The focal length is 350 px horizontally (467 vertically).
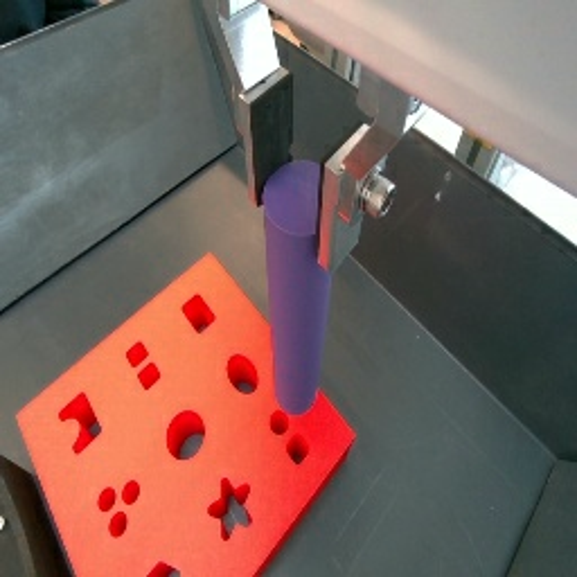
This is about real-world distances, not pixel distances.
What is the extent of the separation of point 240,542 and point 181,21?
21.09 inches

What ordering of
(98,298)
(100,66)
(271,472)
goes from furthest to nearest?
(100,66) → (98,298) → (271,472)

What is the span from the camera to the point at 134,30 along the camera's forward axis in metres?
0.50

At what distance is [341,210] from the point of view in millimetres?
120

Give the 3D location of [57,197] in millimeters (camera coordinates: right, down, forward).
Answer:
(-294, -90, 456)

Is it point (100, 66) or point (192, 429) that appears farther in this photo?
point (100, 66)

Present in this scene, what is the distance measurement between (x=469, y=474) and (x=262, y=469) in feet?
0.71

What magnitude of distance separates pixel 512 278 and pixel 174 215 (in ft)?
1.38

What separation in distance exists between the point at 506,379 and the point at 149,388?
370mm

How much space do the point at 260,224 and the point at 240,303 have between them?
14.4 cm

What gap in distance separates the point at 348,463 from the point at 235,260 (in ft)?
0.78

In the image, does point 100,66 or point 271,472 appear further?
point 100,66

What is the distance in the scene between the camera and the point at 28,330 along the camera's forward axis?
42.0cm

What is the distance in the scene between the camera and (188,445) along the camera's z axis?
351mm

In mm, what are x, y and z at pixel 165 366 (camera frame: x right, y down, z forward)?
(-116, 58, 351)

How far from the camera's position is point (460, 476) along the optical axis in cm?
35.5

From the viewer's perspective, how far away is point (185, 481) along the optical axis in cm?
30.3

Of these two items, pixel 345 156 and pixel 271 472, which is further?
pixel 271 472

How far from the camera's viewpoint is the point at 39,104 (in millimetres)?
447

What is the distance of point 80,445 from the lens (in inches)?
12.70

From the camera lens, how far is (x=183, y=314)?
37.9cm

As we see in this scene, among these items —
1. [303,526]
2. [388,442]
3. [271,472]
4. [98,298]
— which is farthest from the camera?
[98,298]

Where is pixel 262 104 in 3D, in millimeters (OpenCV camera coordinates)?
(-7, -52, 132)
